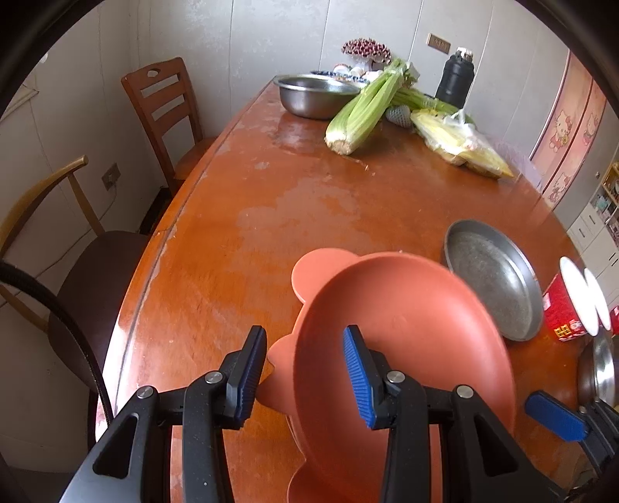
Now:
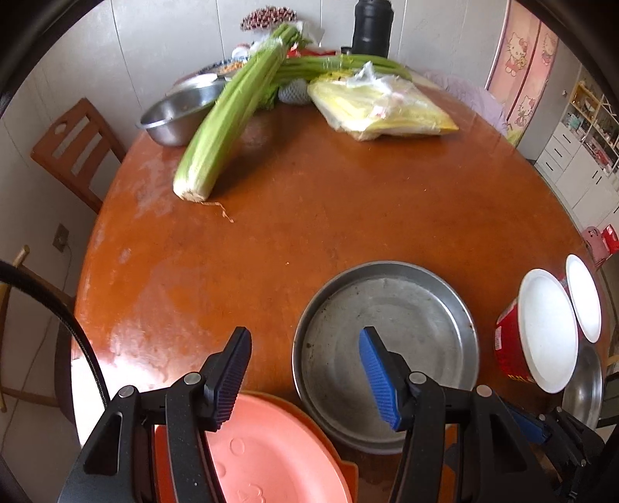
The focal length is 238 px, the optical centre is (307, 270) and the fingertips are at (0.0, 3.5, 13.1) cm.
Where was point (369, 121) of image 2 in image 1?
[461, 149]
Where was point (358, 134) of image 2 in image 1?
[451, 156]
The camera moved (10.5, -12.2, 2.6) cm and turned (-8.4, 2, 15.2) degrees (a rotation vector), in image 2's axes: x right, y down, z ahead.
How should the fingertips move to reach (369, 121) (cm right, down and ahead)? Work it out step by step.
Same point in image 1: (461, 149)
Lens distortion: too large to triangulate
Depth by eye ~ 24.3 cm
Right of the camera ~ 7.6 cm
Down from the camera ~ -18.3 cm
Offset = (right, down, depth) - fingertips = (7.6, -18.3, 24.3) - (0.0, 3.5, 13.1) = (7.6, -21.8, 11.2) cm
Between the fingers? no
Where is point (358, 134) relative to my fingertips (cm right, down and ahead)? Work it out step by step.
Same point in image 1: (451, 156)
Lens distortion: too large to triangulate
Depth by eye ~ 26.7 cm
Right of the camera ~ 6.6 cm
Down from the camera ~ -17.7 cm
Offset = (right, down, depth) - fingertips = (6.6, -17.7, 26.7) - (0.0, 3.5, 13.1) = (6.6, -21.2, 13.6) cm
Between the fingers? no
